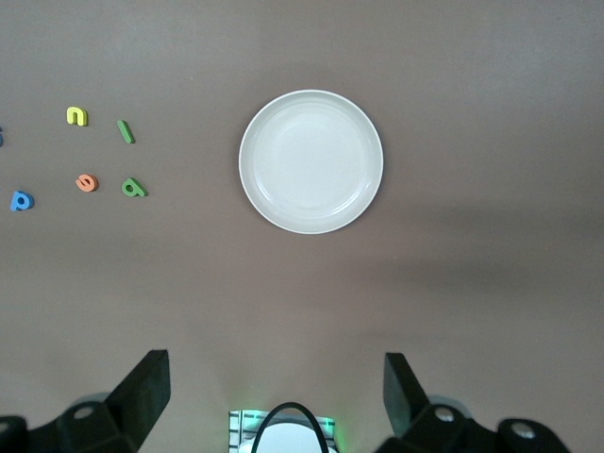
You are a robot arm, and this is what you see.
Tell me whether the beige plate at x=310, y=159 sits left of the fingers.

no

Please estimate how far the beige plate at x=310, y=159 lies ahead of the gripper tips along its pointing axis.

14.6 in more.

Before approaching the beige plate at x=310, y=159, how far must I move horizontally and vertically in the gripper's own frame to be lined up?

You'd move 0.9 in to the right and 4.5 in up.

